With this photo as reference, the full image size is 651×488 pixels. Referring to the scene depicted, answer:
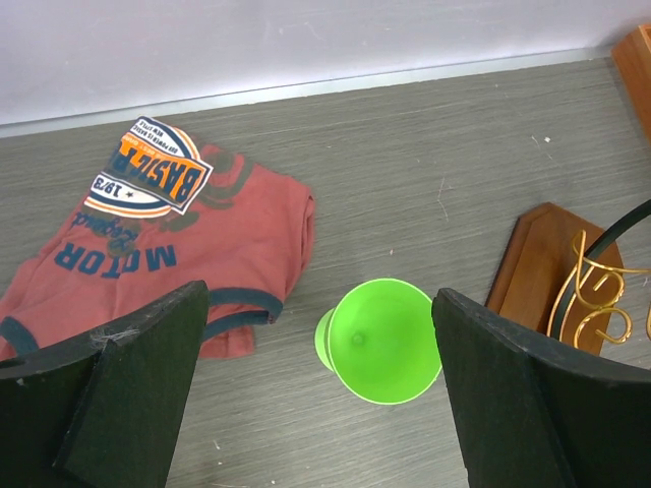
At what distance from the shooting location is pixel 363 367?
34.0 cm

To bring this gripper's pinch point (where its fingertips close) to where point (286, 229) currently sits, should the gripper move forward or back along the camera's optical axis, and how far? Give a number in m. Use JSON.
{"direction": "forward", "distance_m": 0.273}

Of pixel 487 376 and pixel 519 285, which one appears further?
pixel 519 285

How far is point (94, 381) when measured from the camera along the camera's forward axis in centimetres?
7.6

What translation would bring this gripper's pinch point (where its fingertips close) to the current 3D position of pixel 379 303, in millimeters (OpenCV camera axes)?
(48, 32, 187)

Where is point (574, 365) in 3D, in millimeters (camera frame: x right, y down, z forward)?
(47, 23, 75)

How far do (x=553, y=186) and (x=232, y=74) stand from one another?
0.42m

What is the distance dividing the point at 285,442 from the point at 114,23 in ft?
1.42

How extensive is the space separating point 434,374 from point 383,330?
0.10 m

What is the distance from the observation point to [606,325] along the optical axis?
45.4 cm

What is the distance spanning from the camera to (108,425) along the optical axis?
0.267ft

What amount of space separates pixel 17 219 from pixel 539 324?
58.1cm

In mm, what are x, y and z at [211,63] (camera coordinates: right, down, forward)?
(-128, -203, 440)

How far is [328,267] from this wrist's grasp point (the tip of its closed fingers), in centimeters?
29.6

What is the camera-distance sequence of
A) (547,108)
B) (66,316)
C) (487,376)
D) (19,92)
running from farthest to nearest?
(547,108)
(19,92)
(66,316)
(487,376)

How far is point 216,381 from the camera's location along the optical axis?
1.337ft

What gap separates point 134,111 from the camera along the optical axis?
473 millimetres

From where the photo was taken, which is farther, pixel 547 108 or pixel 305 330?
pixel 547 108

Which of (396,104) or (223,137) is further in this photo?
(396,104)

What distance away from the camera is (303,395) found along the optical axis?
413 millimetres

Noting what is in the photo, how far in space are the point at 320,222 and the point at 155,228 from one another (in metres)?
0.18

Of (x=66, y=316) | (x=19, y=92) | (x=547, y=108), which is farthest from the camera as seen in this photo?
(x=547, y=108)

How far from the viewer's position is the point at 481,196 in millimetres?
484

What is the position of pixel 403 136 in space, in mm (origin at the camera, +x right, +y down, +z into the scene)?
(96, -134, 491)

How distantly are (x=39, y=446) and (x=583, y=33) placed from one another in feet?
2.27

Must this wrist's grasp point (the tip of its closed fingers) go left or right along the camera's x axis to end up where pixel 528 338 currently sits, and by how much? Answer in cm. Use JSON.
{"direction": "right", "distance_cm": 5.0}

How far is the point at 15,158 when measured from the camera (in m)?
0.44
